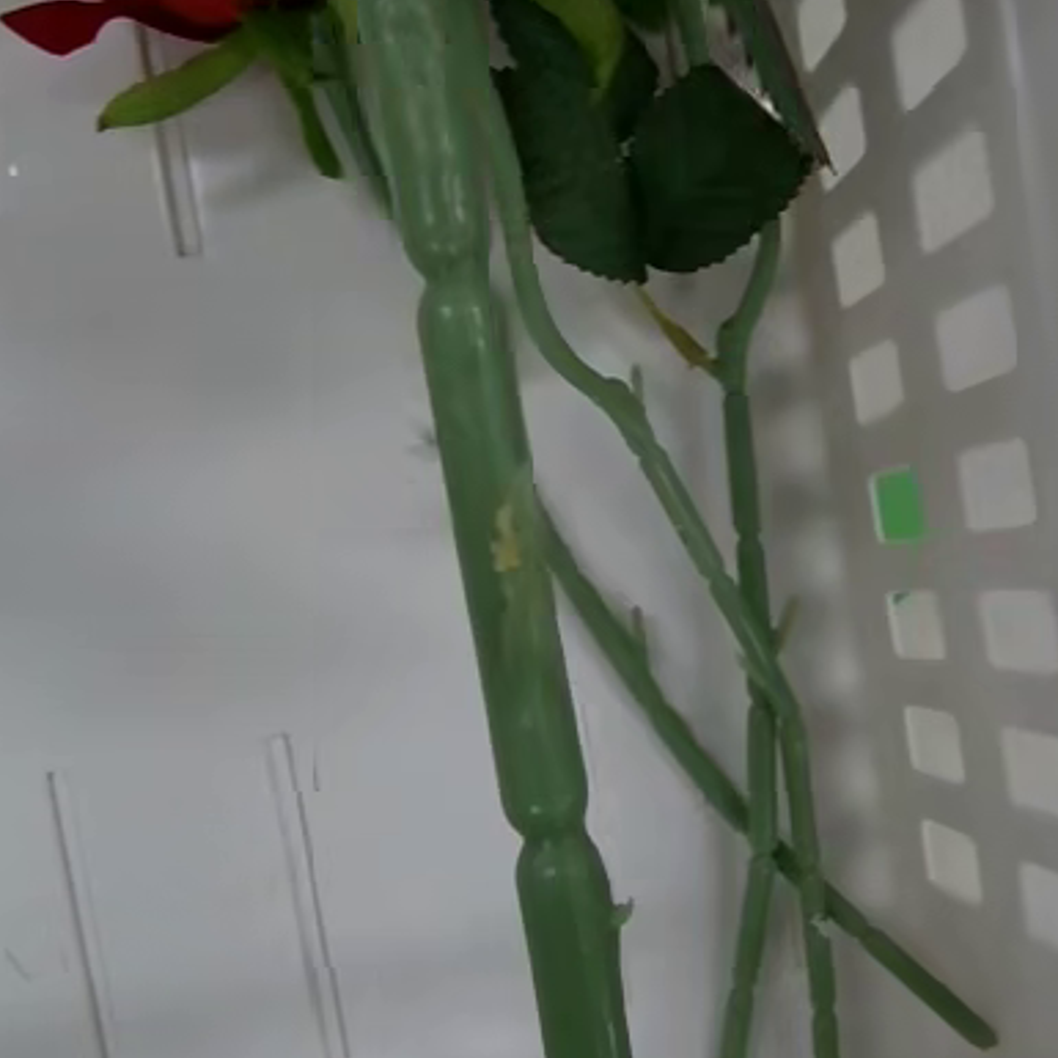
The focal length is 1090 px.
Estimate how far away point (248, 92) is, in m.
0.226
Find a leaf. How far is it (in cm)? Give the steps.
Position in the image: (704, 166)
Opposite edges: (646, 110), (751, 237)
Size in the image = sqrt((751 - 646)^2 + (237 - 110)^2) = 165 px
Real size ≈ 3.1 cm
Depth = focal length * real size / size in the image = 1090 * 3.1 / 165 = 20.5 cm
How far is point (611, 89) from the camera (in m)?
0.210
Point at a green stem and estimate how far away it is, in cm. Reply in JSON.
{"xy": [614, 636], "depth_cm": 23.5}
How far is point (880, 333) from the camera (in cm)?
21.6
